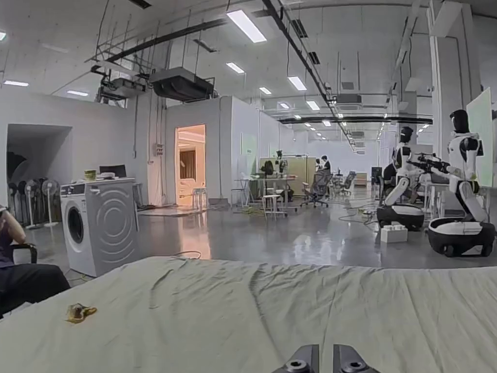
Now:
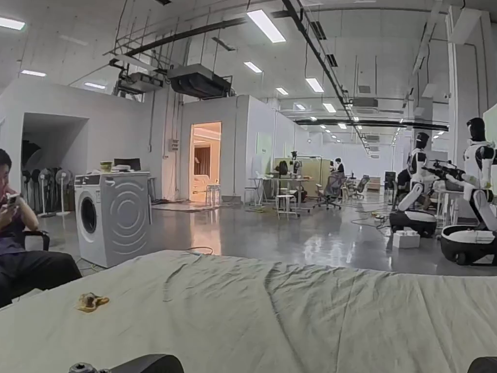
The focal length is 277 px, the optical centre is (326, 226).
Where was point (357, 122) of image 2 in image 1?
[341, 119]
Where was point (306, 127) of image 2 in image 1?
[291, 126]
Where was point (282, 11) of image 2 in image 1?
[262, 10]
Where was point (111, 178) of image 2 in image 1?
[96, 187]
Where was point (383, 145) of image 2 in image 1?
[368, 141]
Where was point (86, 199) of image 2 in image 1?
[73, 209]
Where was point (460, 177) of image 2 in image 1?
[445, 170]
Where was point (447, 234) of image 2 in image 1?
[435, 227]
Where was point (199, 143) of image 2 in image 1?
[184, 146]
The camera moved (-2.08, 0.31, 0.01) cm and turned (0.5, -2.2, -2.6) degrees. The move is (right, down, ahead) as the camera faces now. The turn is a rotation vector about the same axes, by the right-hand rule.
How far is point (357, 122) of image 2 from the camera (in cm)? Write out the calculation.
Match in image 1: (341, 119)
Lens distortion: too large to triangulate
Depth by eye ≈ 724.0 cm
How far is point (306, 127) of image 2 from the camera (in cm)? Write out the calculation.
Match in image 1: (291, 126)
Lens distortion: too large to triangulate
Depth by eye ≈ 756.1 cm
